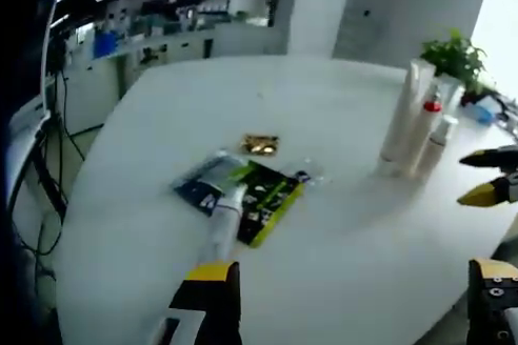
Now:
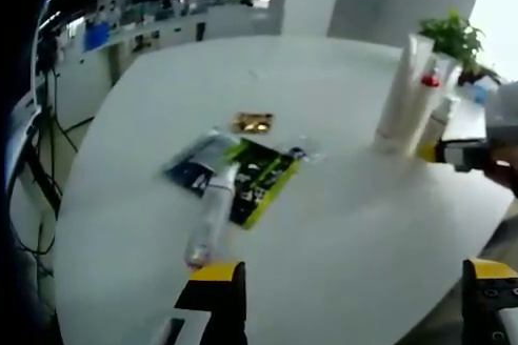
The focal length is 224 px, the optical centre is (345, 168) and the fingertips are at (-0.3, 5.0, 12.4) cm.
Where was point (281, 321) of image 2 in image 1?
[284, 334]
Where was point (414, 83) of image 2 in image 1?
[416, 108]
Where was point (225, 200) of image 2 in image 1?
[233, 220]
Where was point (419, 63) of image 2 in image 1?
[421, 88]
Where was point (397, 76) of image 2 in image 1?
[400, 100]
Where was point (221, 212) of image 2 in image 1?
[229, 232]
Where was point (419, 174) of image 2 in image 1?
[420, 197]
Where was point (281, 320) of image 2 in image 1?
[284, 333]
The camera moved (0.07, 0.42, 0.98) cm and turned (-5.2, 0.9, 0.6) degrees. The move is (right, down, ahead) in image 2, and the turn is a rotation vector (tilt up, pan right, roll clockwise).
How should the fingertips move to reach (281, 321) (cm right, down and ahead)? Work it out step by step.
Match in image 1: (284, 334)
Lens distortion: too large to triangulate
Estimated depth ≈ 14.4 cm
Right of the camera ≈ -5.2 cm
Down from the camera ≈ 12.4 cm
From the fingertips = (right, down, depth) − fingertips = (-5.2, 12.4, 14.4) − (-0.3, 5.0, 12.4) = (-4.9, 7.4, 2.0) cm
Is that point where the fingertips would close? no
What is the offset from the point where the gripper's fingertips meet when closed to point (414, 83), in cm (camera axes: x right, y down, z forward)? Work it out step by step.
Match in image 1: (416, 108)
Lens distortion: small
With the camera's turn undone = (416, 108) rotated by (5.2, -0.9, -0.6) degrees = (413, 85)
Shift in y = 85 − 83 = 2 px, too small to triangulate
Estimated depth ≈ 28.1 cm
Right of the camera ≈ 9.4 cm
Down from the camera ≈ -11.6 cm
From the fingertips = (right, down, depth) − fingertips = (9.4, -11.6, 28.1) − (-0.3, 5.0, 12.4) = (9.7, -16.6, 15.7) cm
Is that point where the fingertips would close? no
